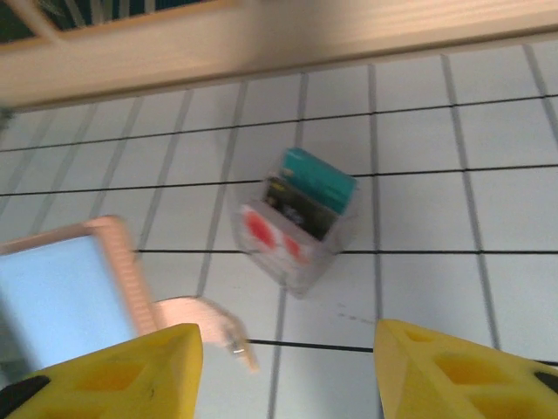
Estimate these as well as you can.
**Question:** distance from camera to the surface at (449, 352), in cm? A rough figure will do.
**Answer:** about 7 cm

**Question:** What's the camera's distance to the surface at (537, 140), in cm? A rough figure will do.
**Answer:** about 38 cm

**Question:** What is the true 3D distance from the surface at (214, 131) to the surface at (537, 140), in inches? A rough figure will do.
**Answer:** about 16 in

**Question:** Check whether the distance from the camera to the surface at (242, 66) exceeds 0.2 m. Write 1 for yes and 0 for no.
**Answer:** 1

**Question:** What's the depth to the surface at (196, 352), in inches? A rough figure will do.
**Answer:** about 4 in

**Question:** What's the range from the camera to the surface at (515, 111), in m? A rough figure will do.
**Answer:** about 0.41 m

